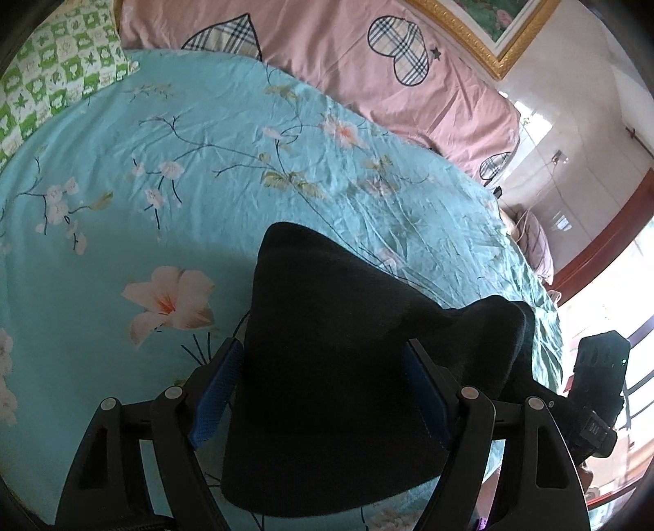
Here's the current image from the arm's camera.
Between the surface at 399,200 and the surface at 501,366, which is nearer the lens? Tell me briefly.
Looks like the surface at 501,366.
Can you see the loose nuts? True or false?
false
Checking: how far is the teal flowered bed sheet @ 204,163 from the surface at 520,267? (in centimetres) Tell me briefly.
About 69.1 cm apart.
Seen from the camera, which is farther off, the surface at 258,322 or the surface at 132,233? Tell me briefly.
The surface at 132,233 is more distant.
